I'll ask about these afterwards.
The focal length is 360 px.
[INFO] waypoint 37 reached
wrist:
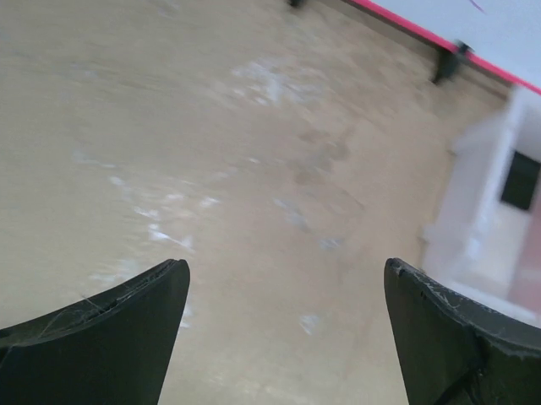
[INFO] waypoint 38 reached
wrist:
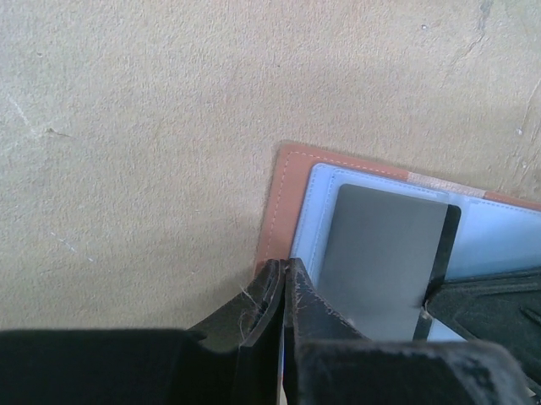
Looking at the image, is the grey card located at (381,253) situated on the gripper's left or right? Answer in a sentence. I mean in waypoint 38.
Relative to my fingers, the grey card located at (381,253) is on my right.

